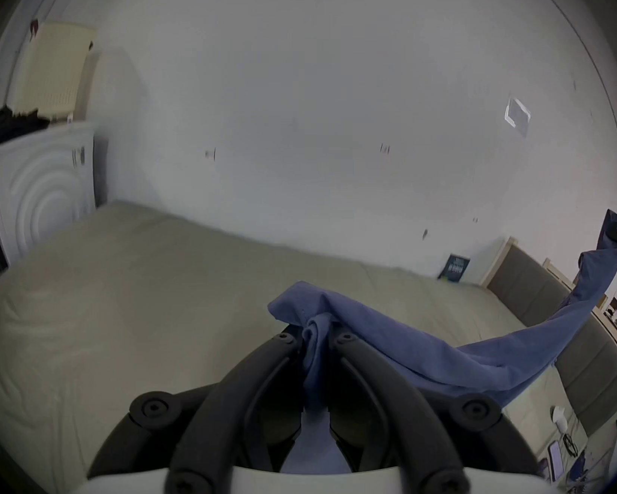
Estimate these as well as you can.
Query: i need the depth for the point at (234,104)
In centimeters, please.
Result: About 63.6 cm from the camera.
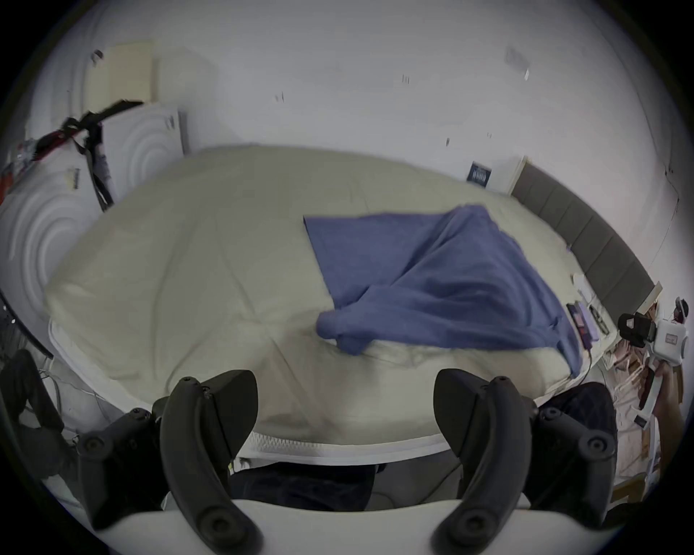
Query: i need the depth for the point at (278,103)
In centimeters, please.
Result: About 80.8 cm from the camera.
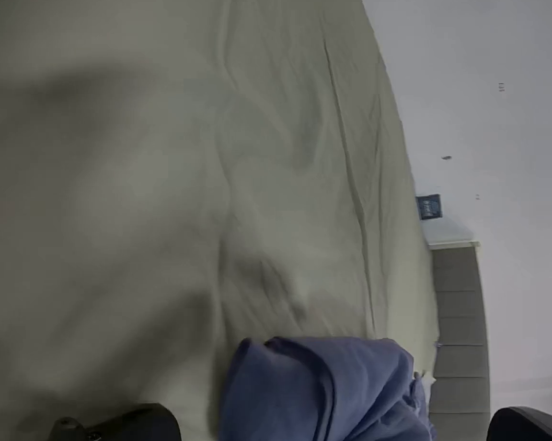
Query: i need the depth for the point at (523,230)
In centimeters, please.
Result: About 115.6 cm from the camera.
